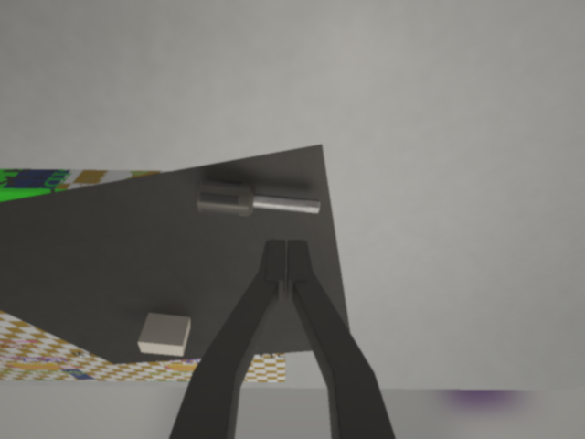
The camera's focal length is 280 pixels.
depth of pixel 442,240 = 67.8 inches
estimated depth of the block @ 164,334 = 13.8 inches
pixel 396,201 distance to camera = 58.5 inches
pixel 143,365 camera range = 20.7 inches
pixel 155,307 camera distance = 13.9 inches
